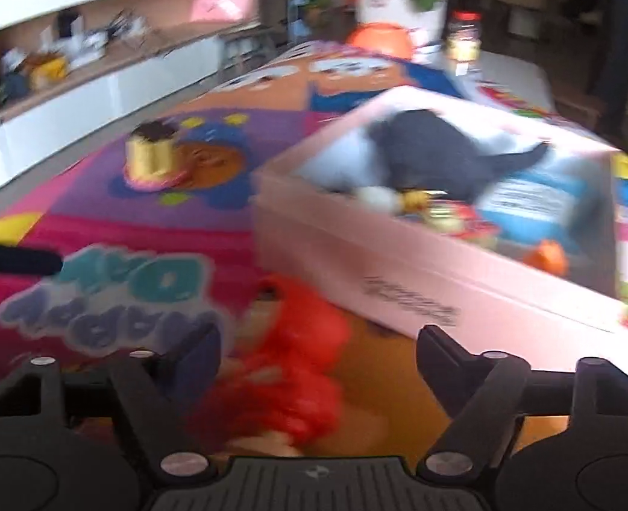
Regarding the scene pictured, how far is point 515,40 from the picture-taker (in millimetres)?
3282

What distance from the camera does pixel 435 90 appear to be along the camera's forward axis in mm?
503

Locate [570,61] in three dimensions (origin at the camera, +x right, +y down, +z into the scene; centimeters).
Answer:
(195.8, -144.0, 278.2)

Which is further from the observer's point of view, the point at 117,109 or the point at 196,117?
the point at 117,109

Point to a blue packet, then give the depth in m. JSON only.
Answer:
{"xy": [534, 192], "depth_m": 0.270}

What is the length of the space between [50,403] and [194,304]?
0.186 m

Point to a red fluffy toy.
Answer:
[287, 361]

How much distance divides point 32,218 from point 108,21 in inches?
79.49

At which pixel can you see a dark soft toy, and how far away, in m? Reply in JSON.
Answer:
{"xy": [432, 150], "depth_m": 0.285}

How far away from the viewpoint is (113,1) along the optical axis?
1764mm

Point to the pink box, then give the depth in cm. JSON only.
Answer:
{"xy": [408, 283], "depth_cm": 21.5}

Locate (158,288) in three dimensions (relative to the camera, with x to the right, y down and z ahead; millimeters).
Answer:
(-94, 20, 260)

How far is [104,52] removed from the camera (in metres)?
1.741

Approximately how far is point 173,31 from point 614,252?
236.8 centimetres

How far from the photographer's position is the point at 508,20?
3.393 metres

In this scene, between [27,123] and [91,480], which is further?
[27,123]

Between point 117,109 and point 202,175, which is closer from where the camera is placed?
point 202,175

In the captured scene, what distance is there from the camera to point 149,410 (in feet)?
0.230

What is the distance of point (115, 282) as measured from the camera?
26.2 cm

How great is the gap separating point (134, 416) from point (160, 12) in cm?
249.8

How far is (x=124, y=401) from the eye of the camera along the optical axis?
7.2 centimetres

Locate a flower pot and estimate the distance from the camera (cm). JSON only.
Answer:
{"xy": [399, 5], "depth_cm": 107.5}

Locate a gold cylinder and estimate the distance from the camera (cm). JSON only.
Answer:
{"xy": [152, 159], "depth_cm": 32.6}
